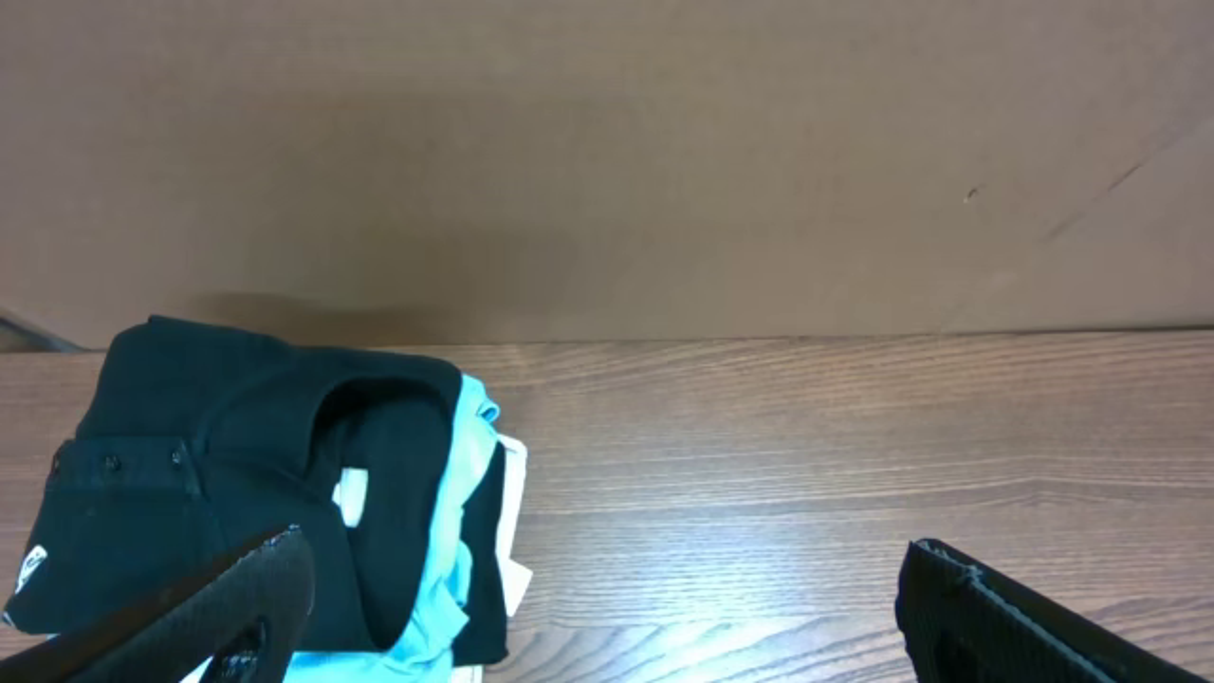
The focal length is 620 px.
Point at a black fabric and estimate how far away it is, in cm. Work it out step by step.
Pixel: (234, 416)
Edge pixels: (54, 468), (427, 524)
Span in the image = √((427 - 54)² + (524 - 468)²) = 377 px
Actual span ≈ 19.8 cm
Distance = focal length × actual span / span in the image = 620 × 19.8 / 377 = 32.6 cm
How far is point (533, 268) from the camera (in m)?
0.473
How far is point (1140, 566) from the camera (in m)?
0.523
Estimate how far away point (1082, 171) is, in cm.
40.3
